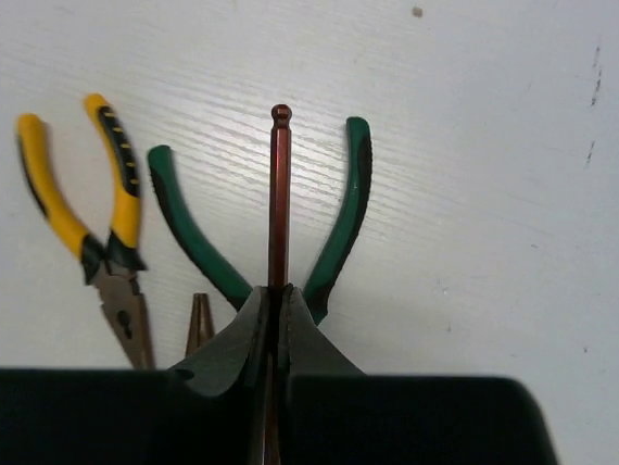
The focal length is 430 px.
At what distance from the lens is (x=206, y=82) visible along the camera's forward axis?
9.39 inches

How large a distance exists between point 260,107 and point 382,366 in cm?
16.3

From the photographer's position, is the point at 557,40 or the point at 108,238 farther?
the point at 557,40

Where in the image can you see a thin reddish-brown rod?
(280,200)

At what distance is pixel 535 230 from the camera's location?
246 millimetres

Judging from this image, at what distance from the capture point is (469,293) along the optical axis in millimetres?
245

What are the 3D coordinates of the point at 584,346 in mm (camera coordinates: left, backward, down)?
(-161, -248, 66)

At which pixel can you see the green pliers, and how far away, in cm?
(345,211), 23.0 cm

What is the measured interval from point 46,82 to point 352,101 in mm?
172

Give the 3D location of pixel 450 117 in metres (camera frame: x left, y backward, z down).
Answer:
(-0.079, -0.244, -0.064)

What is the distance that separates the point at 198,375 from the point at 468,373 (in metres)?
0.21

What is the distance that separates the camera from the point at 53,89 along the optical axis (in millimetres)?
235

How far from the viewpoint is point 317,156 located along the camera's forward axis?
9.49 inches

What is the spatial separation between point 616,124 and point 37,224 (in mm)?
334

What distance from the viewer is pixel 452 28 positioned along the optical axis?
0.802 feet

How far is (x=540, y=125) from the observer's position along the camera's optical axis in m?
0.25

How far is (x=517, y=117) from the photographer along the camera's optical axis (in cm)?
24.6
